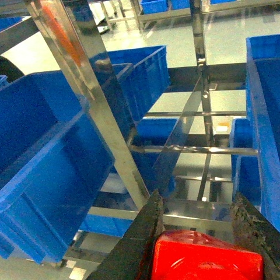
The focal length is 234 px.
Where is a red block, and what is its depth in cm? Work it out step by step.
Location: (205, 258)
Edges: (153, 254), (259, 254)
Size in pixels = 259 - 153 = 106 px
Actual size ≈ 3.2 cm
Distance = focal length × actual size / size in pixels = 234 × 3.2 / 106 = 7.1 cm
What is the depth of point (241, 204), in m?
0.08
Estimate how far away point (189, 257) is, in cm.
6.9
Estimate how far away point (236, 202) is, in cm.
9.0
